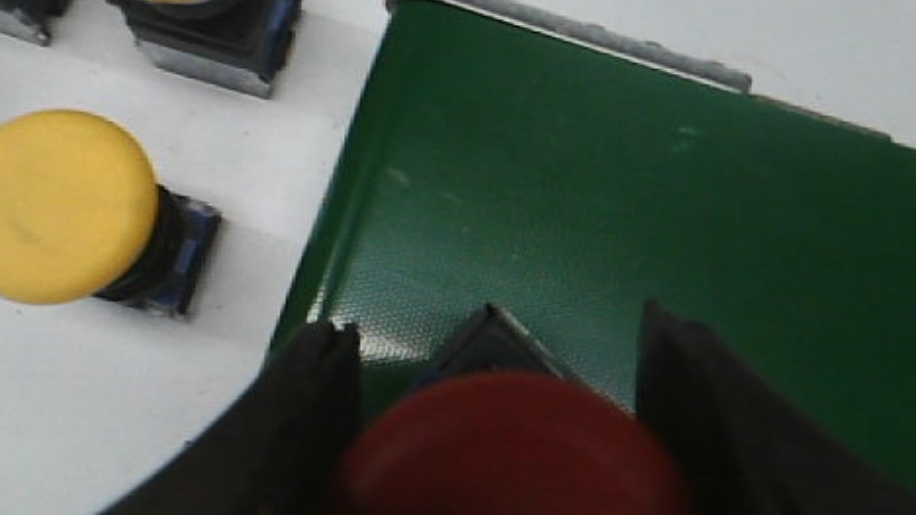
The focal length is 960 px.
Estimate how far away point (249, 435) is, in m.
0.091
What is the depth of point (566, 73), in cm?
20.4
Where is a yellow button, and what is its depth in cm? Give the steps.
Location: (51, 200)
Edges: (22, 119), (81, 297)
Span in pixels = sqrt((81 - 22)^2 + (297 - 119)^2) = 188 px
Actual span ≈ 3.6 cm
Depth = focal length * actual span / span in pixels = 960 * 3.6 / 188 = 18.4 cm
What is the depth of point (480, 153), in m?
0.198
